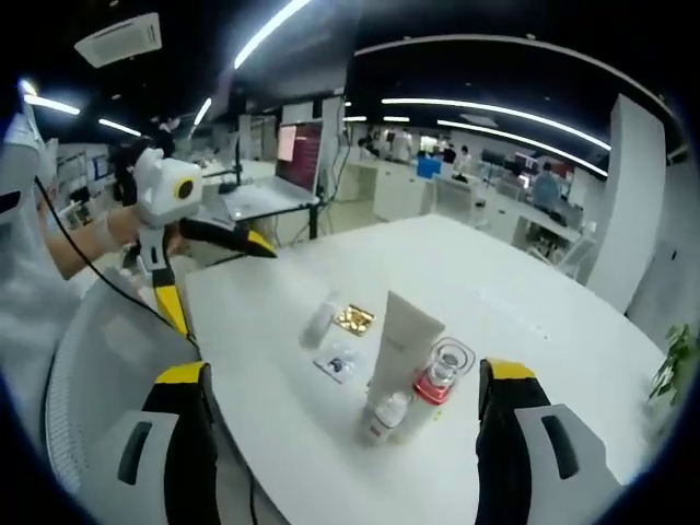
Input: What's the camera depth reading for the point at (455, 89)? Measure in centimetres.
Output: 313.9 cm.
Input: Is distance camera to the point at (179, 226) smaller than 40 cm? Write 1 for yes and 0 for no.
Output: 1
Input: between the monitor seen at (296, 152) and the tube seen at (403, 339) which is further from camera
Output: The monitor.
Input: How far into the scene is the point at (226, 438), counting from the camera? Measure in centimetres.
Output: 21.0 cm.
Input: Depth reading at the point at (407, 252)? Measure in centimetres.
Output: 71.5 cm.
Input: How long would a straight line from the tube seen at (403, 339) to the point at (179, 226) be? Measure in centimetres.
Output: 27.6 cm.
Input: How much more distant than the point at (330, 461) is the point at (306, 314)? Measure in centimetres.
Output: 23.7 cm.
